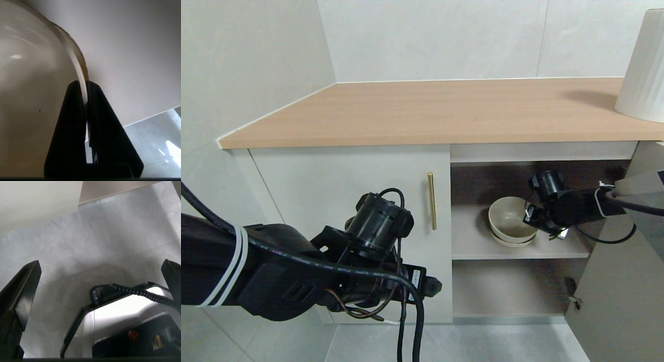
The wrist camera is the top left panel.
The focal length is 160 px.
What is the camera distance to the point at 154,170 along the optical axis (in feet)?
1.94

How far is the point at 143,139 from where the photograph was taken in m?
0.60

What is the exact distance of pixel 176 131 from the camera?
0.59 meters

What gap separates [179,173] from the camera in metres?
0.58

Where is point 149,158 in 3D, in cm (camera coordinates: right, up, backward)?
(20.0, -23.6, -59.5)

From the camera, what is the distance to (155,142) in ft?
1.95

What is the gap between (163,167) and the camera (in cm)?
58.8

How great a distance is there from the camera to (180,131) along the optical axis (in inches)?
22.99

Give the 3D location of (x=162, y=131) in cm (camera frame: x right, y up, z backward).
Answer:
(24.2, -13.8, -59.2)

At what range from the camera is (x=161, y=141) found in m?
0.59

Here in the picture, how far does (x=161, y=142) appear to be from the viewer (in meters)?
0.59
